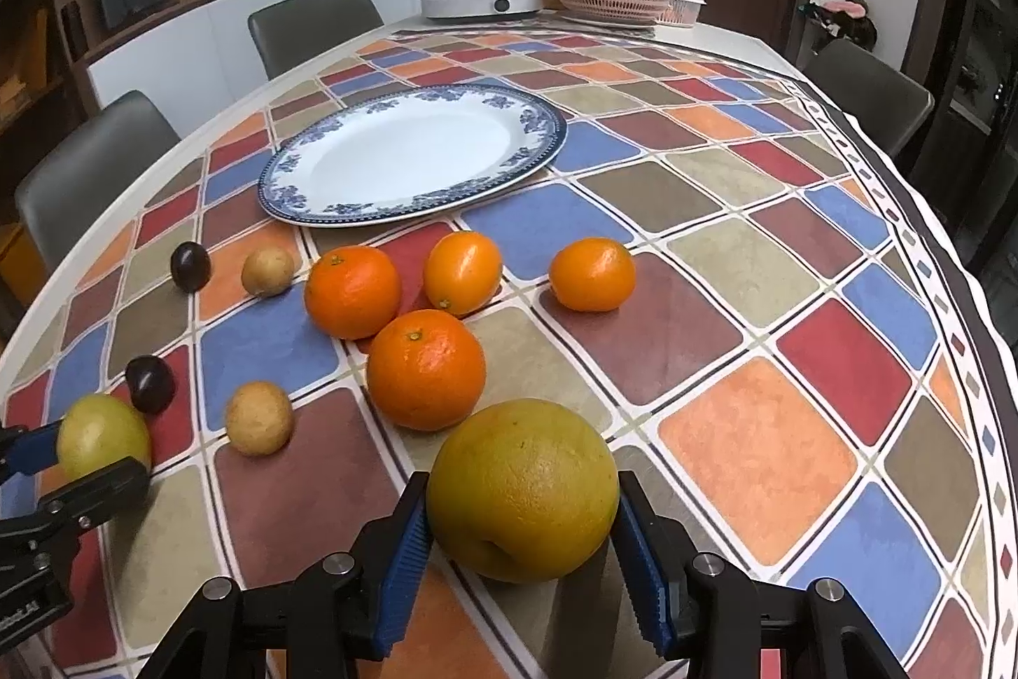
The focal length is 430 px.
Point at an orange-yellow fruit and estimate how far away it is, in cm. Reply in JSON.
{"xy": [463, 263], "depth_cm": 16.2}
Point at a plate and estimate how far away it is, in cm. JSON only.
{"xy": [412, 153], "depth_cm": 26.4}
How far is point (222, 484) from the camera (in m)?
0.134
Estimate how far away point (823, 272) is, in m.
0.201
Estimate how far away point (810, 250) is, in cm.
21.2
